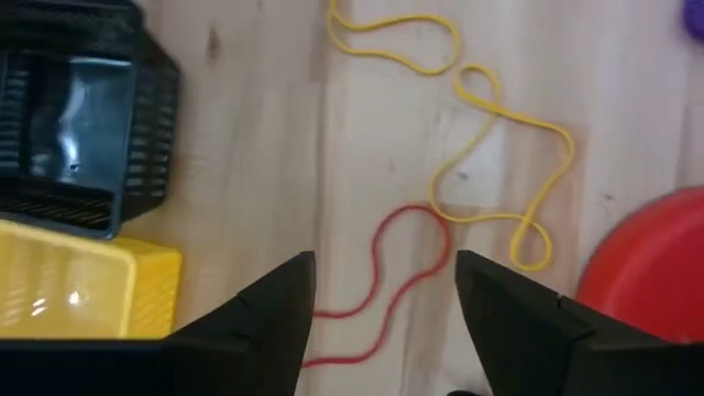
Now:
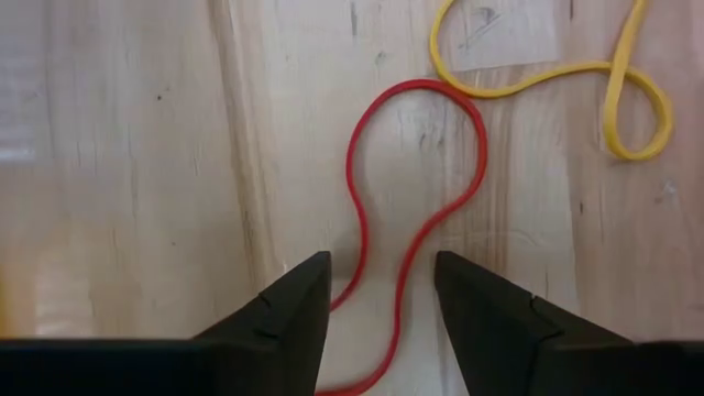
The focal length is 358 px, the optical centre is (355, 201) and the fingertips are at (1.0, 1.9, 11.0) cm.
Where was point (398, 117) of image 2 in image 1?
[405, 221]
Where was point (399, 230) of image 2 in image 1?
[395, 279]
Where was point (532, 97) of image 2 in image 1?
[479, 226]
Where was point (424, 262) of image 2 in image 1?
[406, 298]
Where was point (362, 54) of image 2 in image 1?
[392, 183]
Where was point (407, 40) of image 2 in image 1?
[417, 181]
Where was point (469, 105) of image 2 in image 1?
[444, 223]
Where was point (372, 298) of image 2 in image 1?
[375, 311]
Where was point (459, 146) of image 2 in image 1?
[434, 243]
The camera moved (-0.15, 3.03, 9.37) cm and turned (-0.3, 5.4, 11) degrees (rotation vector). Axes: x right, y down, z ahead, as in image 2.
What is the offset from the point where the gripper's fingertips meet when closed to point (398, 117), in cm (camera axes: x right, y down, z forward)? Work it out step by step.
Same point in image 1: (405, 221)
Lens distortion: small
Corrected for the turn = (405, 221) rotated by (0.3, -5.4, -11) degrees = (374, 212)
Parallax in y = 212 - 117 = 95 px
Pixels from centre = 212 - 201 = 11 px
Depth = (focal length * move down - pixels from centre * move ahead) / parallax = (358 * 3.03 - 11 * 9.37) / 95 = (1084.74 - 103.07) / 95 = 981.67 / 95 = 10.3 cm
Right of the camera = (x - centre x) * depth / focal length = (398 - 355) * 10.3 / 358 = 1.2 cm
Down from the camera = (y - centre y) * depth / focal length = (117 - 201) * 10.3 / 358 = -2.4 cm
From the fingertips = (right, down, depth) - fingertips = (1.2, -2.4, 10.3) - (1.0, 1.9, 11.0) = (0.2, -4.3, -0.7) cm
Between the fingers? no
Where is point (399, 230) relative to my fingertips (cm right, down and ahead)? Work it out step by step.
Same point in image 1: (395, 279)
Lens distortion: small
Corrected for the turn = (395, 279) rotated by (0.3, -5.4, -11) degrees = (375, 271)
Parallax in y = 271 - 230 = 41 px
Pixels from centre = 271 - 201 = 70 px
Depth = (focal length * move down - pixels from centre * move ahead) / parallax = (358 * 3.03 - 70 * 9.37) / 41 = (1084.74 - 655.9) / 41 = 428.84 / 41 = 10.5 cm
Right of the camera = (x - centre x) * depth / focal length = (399 - 355) * 10.5 / 358 = 1.3 cm
Down from the camera = (y - centre y) * depth / focal length = (230 - 201) * 10.5 / 358 = 0.9 cm
From the fingertips = (right, down, depth) - fingertips = (1.3, 0.9, 10.5) - (1.0, 1.9, 11.0) = (0.3, -1.0, -0.5) cm
Between the fingers? maybe
